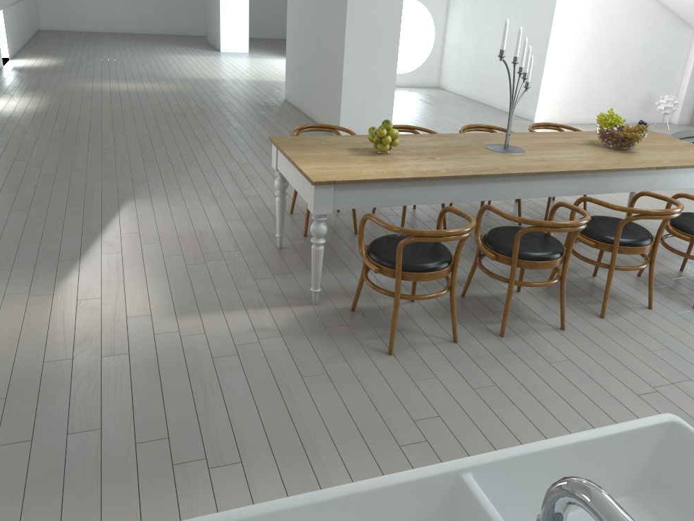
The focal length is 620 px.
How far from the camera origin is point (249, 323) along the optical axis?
349 centimetres

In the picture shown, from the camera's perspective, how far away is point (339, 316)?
363cm

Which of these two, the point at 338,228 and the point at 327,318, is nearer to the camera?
the point at 327,318

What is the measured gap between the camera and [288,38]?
9442mm

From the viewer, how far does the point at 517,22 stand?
31.9 feet

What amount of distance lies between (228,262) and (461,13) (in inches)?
349

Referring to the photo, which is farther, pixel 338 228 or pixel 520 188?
pixel 338 228

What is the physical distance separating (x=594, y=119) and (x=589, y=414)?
25.9 feet

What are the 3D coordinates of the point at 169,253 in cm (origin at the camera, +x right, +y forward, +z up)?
(-122, 425, 5)

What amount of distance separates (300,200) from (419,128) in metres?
1.20

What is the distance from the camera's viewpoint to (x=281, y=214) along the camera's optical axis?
433 cm

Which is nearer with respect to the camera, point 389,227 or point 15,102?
point 389,227

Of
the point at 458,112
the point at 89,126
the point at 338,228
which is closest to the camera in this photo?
the point at 338,228

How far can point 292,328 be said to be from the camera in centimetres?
346

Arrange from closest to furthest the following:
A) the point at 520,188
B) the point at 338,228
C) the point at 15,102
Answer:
the point at 520,188 < the point at 338,228 < the point at 15,102

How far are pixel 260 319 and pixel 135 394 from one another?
0.88 meters

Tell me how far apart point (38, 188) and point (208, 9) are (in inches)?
505

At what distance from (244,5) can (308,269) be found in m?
12.7

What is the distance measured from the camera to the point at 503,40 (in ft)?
11.9

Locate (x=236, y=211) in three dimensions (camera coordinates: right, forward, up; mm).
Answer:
(-910, 5080, 399)

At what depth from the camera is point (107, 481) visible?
237cm

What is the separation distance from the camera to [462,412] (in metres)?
2.89

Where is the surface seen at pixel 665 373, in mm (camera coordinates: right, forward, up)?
(1688, 3299, -598)
